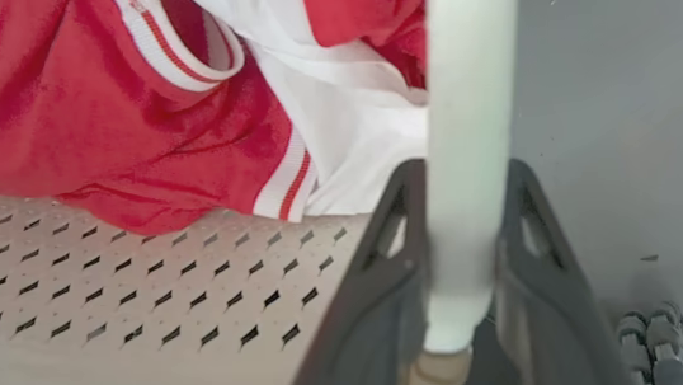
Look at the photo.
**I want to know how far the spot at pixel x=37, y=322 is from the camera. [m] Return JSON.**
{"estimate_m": 0.207}

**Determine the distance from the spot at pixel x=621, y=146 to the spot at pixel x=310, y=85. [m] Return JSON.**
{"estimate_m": 0.311}

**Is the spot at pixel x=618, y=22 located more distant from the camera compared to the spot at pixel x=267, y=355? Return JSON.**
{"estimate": true}

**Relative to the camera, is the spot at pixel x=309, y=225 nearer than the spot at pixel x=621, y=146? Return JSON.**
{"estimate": true}

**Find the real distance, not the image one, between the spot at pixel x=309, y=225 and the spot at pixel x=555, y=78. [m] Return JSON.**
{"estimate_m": 0.276}

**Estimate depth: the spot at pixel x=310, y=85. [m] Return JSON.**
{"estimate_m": 0.187}

